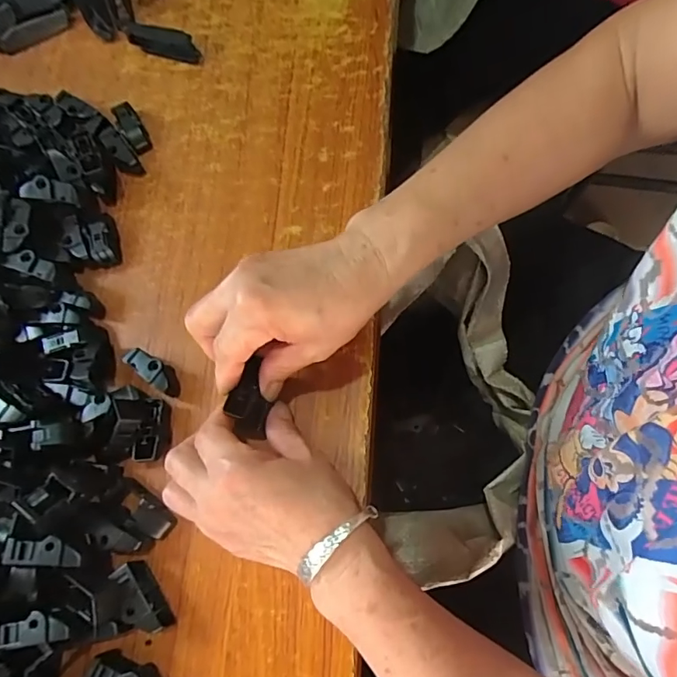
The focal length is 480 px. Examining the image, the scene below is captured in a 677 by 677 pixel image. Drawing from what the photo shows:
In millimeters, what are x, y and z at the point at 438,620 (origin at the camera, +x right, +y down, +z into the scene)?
(59, 166, 257)

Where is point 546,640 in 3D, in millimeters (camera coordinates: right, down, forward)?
(169, 245, 343)

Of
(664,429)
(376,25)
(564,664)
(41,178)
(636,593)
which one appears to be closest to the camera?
(636,593)

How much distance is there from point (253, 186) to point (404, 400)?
0.272 meters

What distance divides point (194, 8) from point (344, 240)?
14.23 inches

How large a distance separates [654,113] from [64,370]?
44.2cm

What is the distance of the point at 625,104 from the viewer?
0.300m

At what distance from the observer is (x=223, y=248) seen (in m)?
0.425

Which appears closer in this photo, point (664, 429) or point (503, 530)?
point (664, 429)

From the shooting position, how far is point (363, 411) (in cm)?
35.4

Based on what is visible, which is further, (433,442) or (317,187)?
(433,442)

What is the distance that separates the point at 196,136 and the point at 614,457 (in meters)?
0.430

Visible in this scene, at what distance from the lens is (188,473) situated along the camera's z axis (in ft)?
1.026

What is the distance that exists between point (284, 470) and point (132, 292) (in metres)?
0.222

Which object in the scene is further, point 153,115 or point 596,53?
point 153,115

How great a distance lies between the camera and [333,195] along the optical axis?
426 millimetres

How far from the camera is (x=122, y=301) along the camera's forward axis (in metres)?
0.425

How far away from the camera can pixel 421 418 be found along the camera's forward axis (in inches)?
21.44

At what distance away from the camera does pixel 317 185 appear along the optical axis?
0.430 metres

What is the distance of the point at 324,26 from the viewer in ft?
1.618

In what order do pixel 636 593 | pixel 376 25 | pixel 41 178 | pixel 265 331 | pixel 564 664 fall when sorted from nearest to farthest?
1. pixel 636 593
2. pixel 265 331
3. pixel 564 664
4. pixel 41 178
5. pixel 376 25

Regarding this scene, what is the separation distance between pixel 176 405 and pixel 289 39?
0.353m

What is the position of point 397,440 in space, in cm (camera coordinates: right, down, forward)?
(7.1, 12.1, 53.7)
